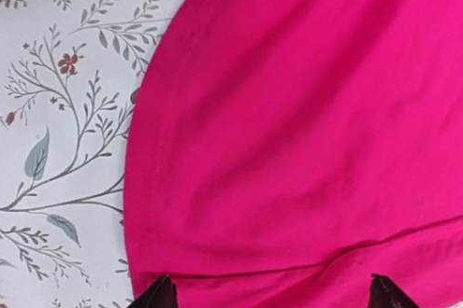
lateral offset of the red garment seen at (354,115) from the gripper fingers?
right by 5.5 cm

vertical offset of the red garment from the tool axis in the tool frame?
up by 0.6 cm

